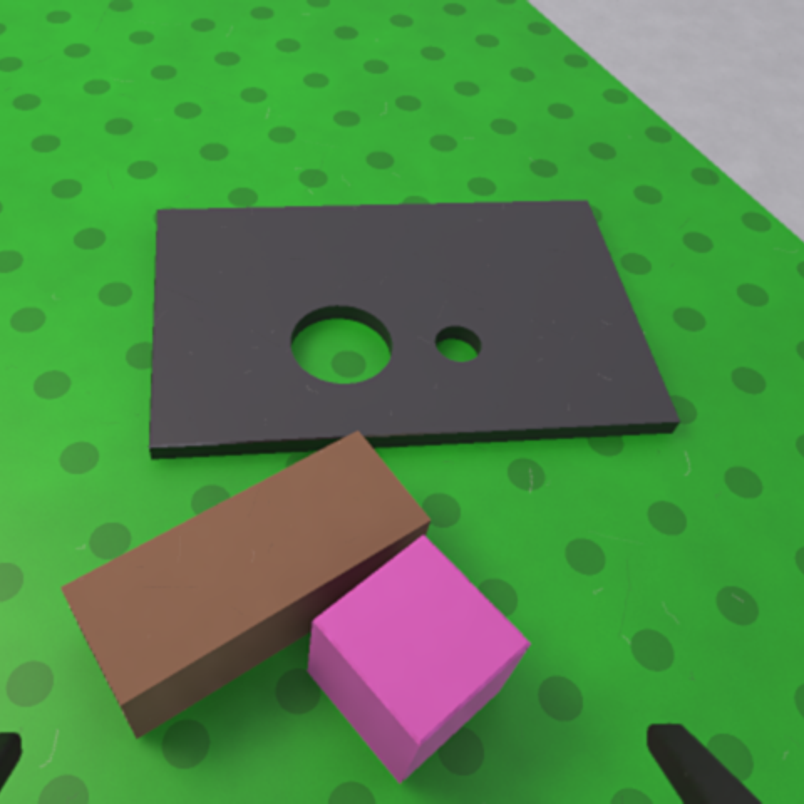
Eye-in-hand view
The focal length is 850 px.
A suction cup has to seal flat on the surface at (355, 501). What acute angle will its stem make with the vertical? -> 0°.
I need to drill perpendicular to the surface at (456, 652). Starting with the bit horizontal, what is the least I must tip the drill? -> 90°.
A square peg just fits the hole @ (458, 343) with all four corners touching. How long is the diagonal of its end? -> 0.7 inches.
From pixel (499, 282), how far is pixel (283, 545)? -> 6.4 inches.
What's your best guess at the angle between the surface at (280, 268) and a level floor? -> 0°.
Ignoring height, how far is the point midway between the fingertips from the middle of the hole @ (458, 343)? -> 7.5 inches.
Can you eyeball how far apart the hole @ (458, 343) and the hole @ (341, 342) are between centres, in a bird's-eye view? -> 1.8 inches.
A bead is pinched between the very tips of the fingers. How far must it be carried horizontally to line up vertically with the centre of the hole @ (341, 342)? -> 7.1 inches.
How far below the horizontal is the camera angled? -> 53°.
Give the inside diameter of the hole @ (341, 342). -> 1.6 inches.
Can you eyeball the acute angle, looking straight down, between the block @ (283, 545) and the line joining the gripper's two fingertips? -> 33°.
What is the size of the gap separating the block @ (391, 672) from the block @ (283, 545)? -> 0.2 inches.
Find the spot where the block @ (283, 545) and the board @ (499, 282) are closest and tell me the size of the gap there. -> 0.5 inches.
